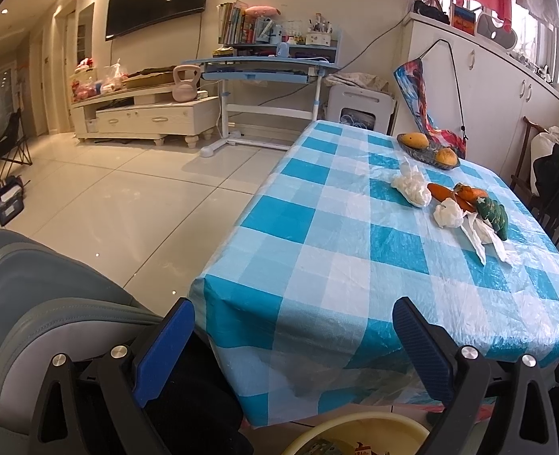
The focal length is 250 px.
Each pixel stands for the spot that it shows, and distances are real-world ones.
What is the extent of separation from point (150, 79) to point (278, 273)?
185.3 centimetres

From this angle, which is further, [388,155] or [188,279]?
[188,279]

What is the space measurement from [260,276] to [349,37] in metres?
1.583

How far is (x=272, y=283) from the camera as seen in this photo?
16.5 cm

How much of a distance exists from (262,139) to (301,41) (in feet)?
2.340

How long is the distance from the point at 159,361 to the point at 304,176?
0.265 metres

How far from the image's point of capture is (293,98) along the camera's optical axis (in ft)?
4.691

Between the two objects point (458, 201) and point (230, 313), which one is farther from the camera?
point (458, 201)

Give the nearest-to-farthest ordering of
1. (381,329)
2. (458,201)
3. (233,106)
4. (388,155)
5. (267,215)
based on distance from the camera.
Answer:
(381,329) → (267,215) → (458,201) → (388,155) → (233,106)

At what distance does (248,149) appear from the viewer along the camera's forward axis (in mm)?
1520

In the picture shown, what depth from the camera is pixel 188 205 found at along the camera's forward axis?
3.370ft

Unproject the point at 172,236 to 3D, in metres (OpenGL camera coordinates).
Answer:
(-0.405, -0.034, -0.871)

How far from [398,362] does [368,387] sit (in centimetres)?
5.8

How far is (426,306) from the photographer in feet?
0.500

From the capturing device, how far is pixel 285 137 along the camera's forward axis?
1616 mm

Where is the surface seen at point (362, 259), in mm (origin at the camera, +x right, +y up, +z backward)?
(66, -26, -191)

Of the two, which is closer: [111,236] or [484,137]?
[111,236]

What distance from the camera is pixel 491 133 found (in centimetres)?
96.5

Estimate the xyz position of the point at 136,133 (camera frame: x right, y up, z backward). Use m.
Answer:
(-1.073, 0.699, -1.521)

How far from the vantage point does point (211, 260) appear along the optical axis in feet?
0.592

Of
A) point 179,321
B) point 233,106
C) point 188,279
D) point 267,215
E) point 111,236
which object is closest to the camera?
point 179,321

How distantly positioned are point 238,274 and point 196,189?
104.8 cm

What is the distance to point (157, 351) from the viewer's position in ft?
0.238
